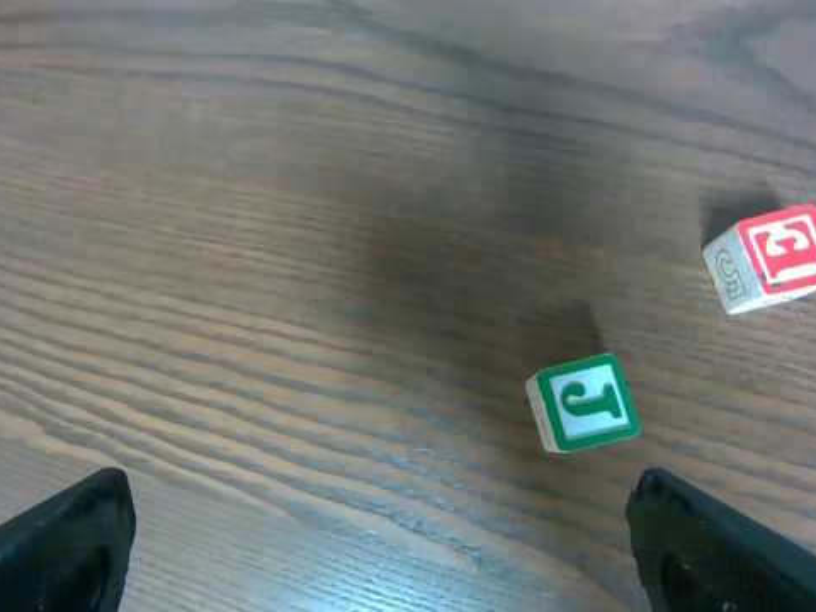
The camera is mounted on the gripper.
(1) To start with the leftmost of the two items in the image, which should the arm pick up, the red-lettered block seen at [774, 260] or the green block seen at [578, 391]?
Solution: The green block
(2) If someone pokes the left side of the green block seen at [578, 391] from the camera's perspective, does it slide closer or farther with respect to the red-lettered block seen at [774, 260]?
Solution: Closer
